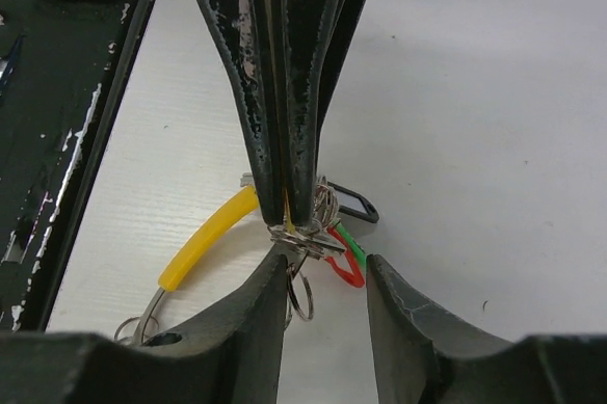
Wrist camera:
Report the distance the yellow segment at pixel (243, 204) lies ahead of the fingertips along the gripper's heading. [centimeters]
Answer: 6.2
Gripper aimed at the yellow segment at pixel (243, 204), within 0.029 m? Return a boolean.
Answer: False
